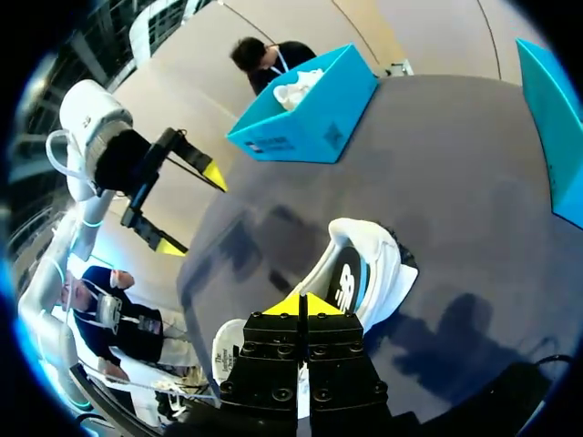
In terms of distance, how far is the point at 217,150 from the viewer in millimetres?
1425

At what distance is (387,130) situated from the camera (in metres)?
0.318

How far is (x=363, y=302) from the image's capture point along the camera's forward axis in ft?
0.486

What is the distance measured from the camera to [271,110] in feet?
1.971

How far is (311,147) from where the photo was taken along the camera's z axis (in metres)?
0.357

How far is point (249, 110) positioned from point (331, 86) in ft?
1.201

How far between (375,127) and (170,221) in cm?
182.7

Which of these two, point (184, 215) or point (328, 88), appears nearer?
point (328, 88)

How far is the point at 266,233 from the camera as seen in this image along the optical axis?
0.417 meters

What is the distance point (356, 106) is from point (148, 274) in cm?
212.9

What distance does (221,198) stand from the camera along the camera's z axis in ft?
2.298

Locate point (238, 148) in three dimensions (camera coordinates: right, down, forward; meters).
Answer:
(-0.589, -0.668, 1.548)

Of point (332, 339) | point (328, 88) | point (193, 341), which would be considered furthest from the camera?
point (193, 341)

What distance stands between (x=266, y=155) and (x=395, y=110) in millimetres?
364

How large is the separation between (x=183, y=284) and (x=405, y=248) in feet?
2.629

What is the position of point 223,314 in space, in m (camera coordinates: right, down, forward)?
(-0.199, 0.224, 0.406)

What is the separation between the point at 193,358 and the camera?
854 mm

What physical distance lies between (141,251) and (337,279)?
6.629 ft

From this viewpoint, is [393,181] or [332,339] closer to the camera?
[332,339]

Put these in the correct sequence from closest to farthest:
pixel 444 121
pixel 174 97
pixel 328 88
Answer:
pixel 444 121
pixel 328 88
pixel 174 97

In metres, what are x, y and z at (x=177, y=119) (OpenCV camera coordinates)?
(-1.013, -0.830, 1.113)

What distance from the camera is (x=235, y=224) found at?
536mm

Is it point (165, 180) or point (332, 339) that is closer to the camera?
point (332, 339)
